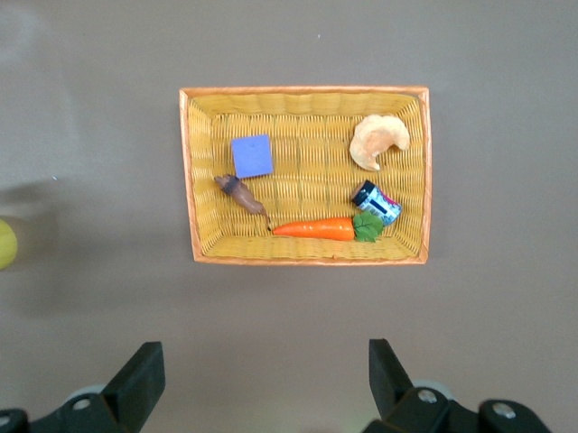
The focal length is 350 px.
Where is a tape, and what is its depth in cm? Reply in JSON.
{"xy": [4, 244], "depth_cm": 63.1}
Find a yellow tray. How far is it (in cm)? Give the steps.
Pixel: (191, 180)
Edge pixels: (185, 176), (431, 176)
Size in pixels = 431 - 185 = 246 px
Physical size ≈ 39.7 cm
Distance = focal length · physical size / size in pixels = 350 · 39.7 / 246 = 56.5 cm
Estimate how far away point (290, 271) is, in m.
0.642
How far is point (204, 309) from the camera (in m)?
0.656
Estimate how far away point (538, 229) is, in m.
0.619
